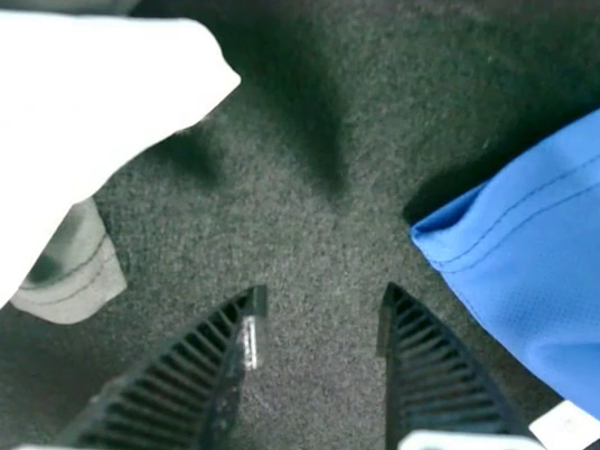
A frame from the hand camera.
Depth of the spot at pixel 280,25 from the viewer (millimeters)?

150 mm

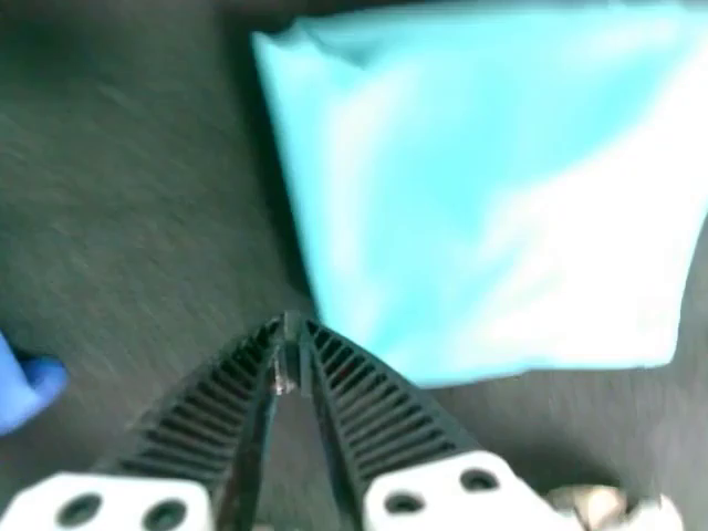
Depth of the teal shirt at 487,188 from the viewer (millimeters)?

198 mm

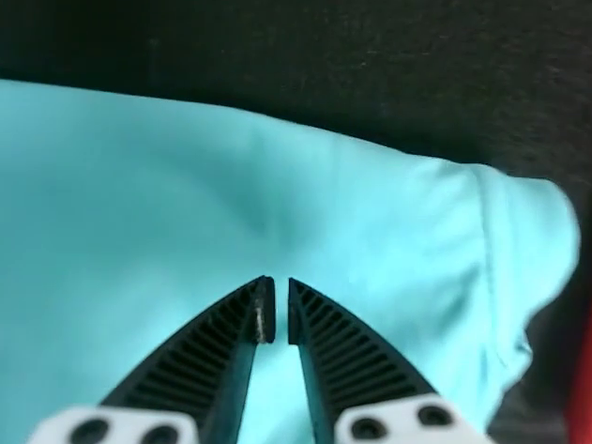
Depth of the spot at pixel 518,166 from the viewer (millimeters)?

171 mm

